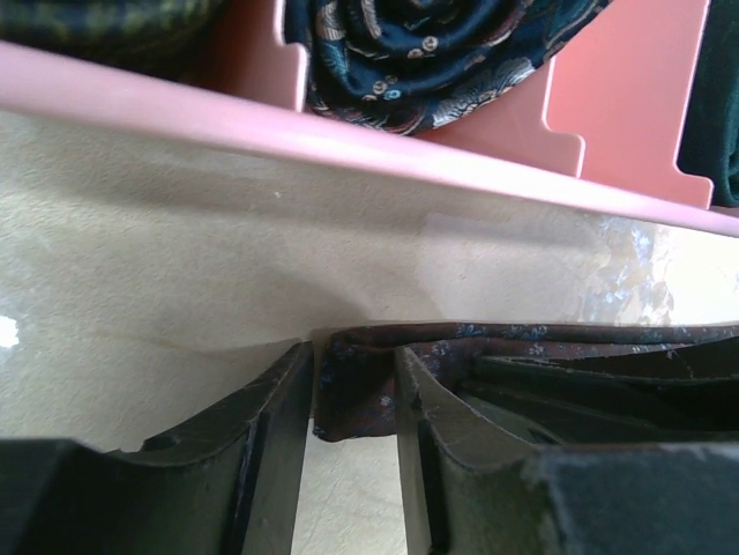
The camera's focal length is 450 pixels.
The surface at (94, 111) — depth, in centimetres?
4.0 cm.
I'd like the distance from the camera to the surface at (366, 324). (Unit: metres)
0.163 m.
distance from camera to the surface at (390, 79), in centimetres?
9.4 cm.
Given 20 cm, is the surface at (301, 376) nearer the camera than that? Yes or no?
Yes.
